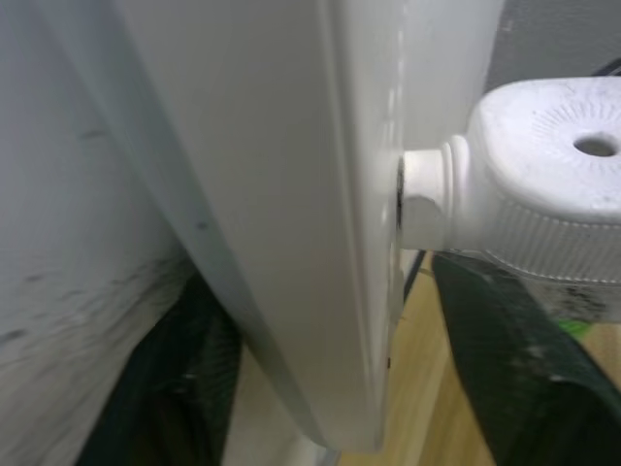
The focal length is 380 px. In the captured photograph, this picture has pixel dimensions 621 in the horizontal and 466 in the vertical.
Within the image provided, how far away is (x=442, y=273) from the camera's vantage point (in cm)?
7.8

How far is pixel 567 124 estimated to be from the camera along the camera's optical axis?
0.288 feet

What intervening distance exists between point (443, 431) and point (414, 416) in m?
0.024

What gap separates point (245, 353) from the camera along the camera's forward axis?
0.284ft

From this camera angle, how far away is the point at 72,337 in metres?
0.066

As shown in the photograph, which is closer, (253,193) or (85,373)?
(253,193)

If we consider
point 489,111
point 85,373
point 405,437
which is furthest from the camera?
point 405,437

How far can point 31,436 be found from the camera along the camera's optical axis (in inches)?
2.56

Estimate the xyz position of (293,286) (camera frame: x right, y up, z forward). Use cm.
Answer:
(-0.3, -0.9, 5.9)

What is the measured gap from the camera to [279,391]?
91mm

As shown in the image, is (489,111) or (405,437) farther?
(405,437)

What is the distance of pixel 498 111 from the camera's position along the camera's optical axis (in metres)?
0.093

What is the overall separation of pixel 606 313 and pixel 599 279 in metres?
0.015

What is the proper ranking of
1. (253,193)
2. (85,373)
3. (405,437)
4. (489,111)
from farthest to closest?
(405,437) > (489,111) > (85,373) > (253,193)

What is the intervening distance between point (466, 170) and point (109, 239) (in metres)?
0.076

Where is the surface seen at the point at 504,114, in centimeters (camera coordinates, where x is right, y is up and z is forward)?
(4.7, 2.9, 9.3)

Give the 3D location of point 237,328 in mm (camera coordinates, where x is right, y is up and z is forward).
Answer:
(-14, -18, 71)

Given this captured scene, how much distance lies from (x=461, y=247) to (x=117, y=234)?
70 mm

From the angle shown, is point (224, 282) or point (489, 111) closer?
point (224, 282)

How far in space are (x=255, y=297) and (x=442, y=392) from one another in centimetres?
31.8

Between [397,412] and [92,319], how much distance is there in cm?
30.4

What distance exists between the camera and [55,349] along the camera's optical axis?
0.065 meters

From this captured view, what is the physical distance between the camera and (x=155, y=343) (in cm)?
6.2
